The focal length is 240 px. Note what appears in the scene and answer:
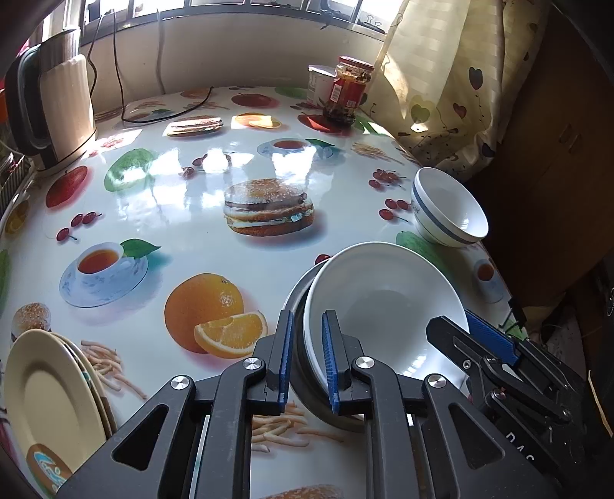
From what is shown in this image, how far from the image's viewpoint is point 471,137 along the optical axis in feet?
1.571

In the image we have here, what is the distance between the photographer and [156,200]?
209 millimetres

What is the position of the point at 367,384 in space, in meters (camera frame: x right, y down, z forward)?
(0.021, 0.043, 0.071)

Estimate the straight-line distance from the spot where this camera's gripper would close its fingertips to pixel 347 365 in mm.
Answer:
56

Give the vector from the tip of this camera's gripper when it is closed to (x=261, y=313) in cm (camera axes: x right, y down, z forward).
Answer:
(-3.3, 0.8, 4.5)

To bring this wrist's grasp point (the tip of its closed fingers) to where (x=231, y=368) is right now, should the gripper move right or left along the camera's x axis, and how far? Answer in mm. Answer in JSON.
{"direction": "left", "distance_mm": 26}

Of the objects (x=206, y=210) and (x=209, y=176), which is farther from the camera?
(x=209, y=176)

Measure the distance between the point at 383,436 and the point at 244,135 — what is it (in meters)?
0.360

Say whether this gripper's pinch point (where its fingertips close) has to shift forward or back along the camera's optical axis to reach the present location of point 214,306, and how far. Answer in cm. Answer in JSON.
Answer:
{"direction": "forward", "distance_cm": 3.9}

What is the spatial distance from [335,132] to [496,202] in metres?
0.780

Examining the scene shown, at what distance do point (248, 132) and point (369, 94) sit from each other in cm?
38.2

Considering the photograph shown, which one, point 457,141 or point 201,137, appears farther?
point 457,141

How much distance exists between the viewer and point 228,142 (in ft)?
0.947

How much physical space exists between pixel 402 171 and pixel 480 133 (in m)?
0.381

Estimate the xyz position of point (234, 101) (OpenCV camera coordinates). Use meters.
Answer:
(-0.139, -0.307, 0.377)

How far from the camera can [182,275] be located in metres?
0.176

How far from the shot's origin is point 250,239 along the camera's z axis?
0.210m

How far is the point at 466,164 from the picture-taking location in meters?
0.481

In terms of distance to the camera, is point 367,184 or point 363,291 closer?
point 363,291

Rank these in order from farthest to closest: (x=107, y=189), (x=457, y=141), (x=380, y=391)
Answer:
(x=457, y=141)
(x=107, y=189)
(x=380, y=391)

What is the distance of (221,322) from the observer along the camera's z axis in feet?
0.540

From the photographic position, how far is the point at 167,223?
19.8 cm

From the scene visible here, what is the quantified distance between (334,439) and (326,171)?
0.960ft

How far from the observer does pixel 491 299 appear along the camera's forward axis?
241 mm

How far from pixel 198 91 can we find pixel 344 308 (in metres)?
0.546

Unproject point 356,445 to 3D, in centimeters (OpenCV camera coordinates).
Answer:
(3.8, 14.0, 13.2)

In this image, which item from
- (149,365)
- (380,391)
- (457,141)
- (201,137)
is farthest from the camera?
(457,141)
